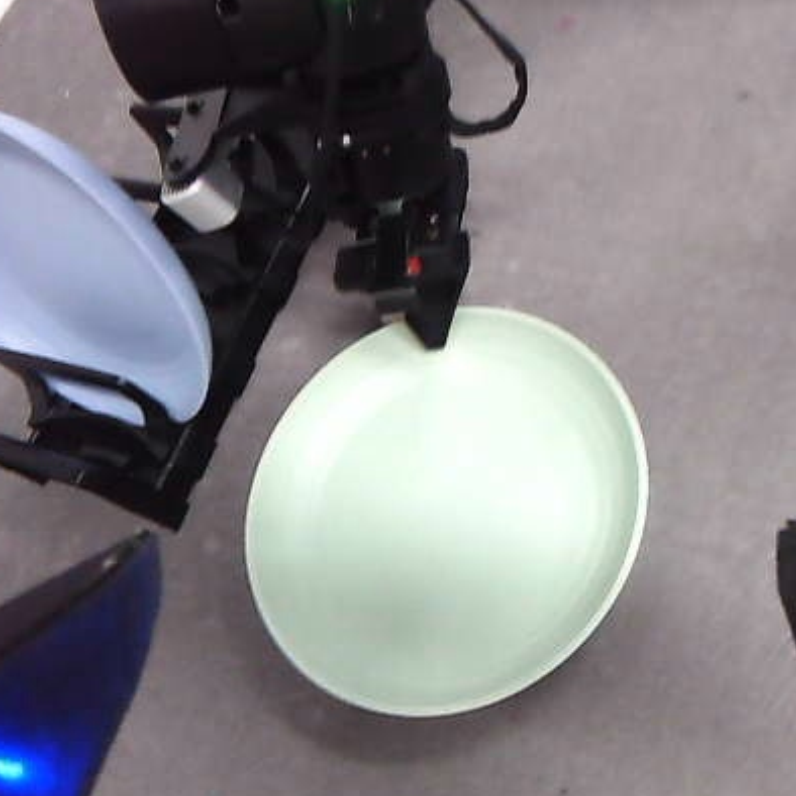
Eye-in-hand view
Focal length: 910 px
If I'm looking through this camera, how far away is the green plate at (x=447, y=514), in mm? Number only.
451
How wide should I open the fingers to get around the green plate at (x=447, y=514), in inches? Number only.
8.0
